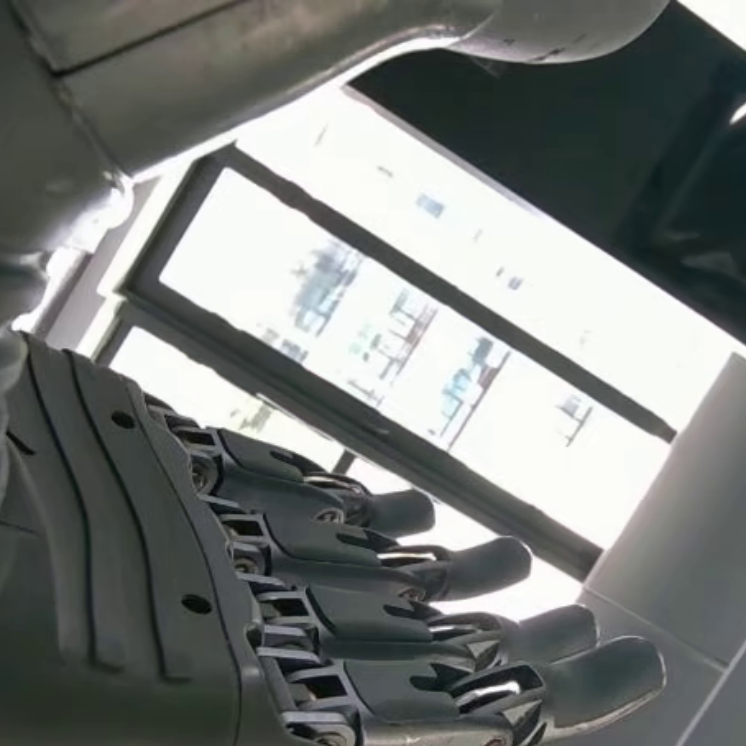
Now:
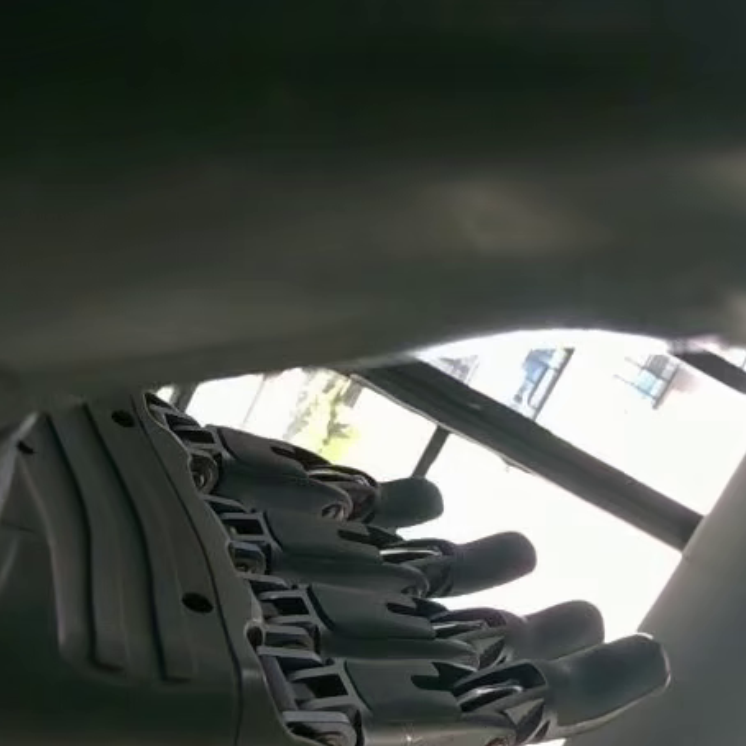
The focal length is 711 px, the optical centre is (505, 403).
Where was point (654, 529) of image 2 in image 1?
[558, 561]
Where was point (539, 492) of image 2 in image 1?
[446, 521]
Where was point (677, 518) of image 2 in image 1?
[580, 551]
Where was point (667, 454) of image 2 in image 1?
[573, 488]
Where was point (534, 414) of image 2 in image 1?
[448, 447]
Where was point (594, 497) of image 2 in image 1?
[499, 527]
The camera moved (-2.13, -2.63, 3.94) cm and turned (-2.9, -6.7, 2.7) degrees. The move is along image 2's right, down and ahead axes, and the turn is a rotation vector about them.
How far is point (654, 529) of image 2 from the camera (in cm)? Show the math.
Match in image 1: (558, 561)
Lens distortion: small
With the camera's turn undone = (558, 561) rotated by (2.9, 6.7, -2.7) degrees = (648, 521)
Parallax in y = 521 - 529 = -8 px, too small to triangulate
Depth by eye ~ 309.0 cm
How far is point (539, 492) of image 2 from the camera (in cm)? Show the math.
Match in image 1: (446, 521)
Lens distortion: small
With the camera's turn undone = (446, 521) rotated by (2.9, 6.7, -2.7) degrees = (534, 485)
Parallax in y = 485 - 492 = -7 px, too small to triangulate
Depth by eye ~ 311.9 cm
